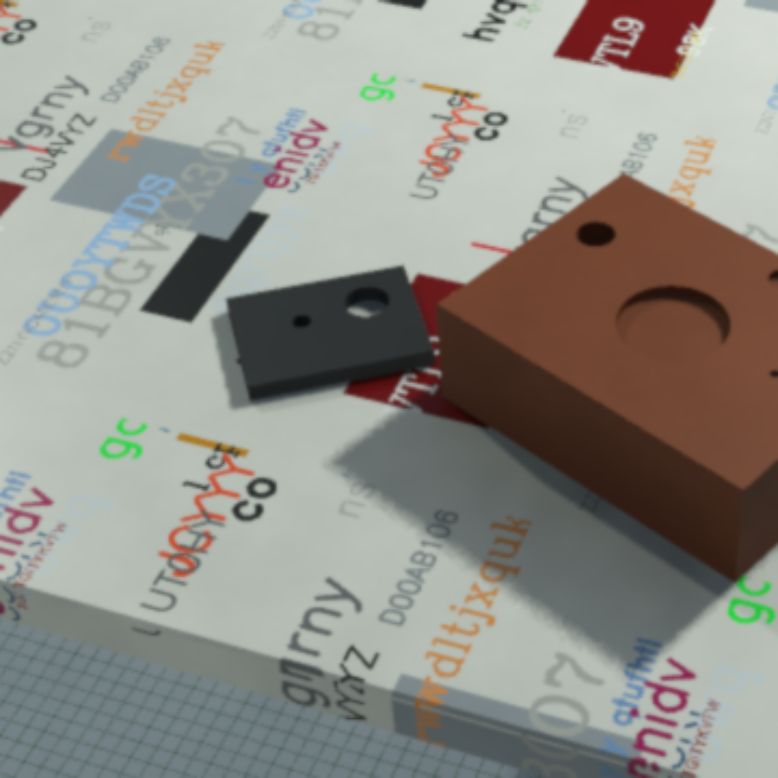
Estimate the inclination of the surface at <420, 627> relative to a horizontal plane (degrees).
0°
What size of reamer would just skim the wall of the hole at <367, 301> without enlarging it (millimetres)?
24 millimeters
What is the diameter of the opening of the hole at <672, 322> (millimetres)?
55 millimeters
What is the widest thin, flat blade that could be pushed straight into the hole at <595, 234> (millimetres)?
20 millimeters
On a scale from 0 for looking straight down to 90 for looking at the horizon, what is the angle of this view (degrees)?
47°
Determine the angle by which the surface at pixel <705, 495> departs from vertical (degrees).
0°
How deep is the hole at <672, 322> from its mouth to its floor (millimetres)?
6 millimeters
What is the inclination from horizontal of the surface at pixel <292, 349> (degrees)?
0°
